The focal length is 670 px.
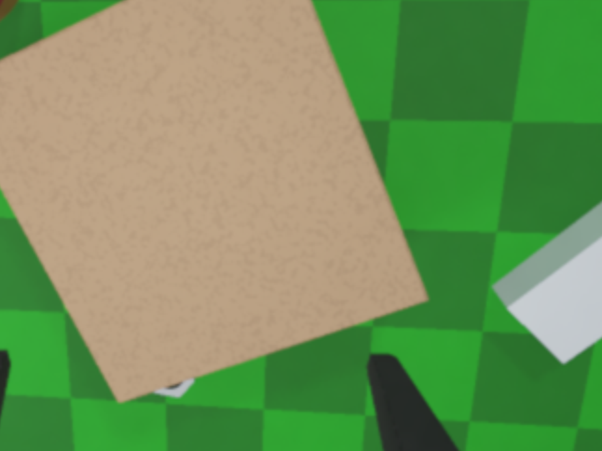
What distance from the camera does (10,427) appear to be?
25.9 cm

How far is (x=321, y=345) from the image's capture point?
0.824 ft

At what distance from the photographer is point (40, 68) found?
0.550ft

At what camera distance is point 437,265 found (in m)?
0.241

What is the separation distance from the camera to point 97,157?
17.8 centimetres

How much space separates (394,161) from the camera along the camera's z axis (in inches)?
8.91

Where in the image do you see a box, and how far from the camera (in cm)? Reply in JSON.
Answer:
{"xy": [194, 174], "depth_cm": 18.1}
